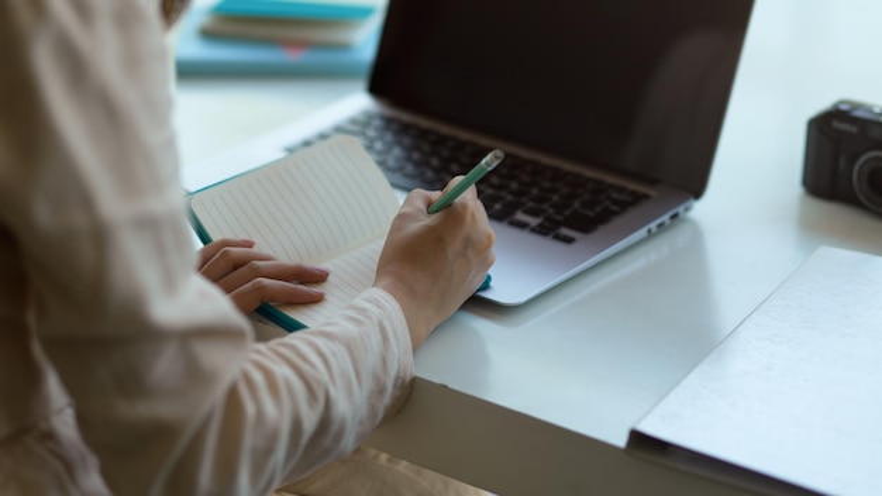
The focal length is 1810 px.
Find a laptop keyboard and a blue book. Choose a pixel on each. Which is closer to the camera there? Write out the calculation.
Laptop keyboard: at (498, 189), depth ≈ 128.7 cm
Blue book: at (265, 54), depth ≈ 162.0 cm
Comparison: 128.7 < 162.0
Closer to the camera: laptop keyboard
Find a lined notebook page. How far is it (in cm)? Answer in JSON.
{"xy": [309, 216], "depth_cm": 115.7}
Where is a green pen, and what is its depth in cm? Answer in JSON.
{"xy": [468, 181], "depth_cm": 108.3}
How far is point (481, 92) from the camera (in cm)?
140.1
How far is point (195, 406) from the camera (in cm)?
90.9
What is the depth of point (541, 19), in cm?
137.1
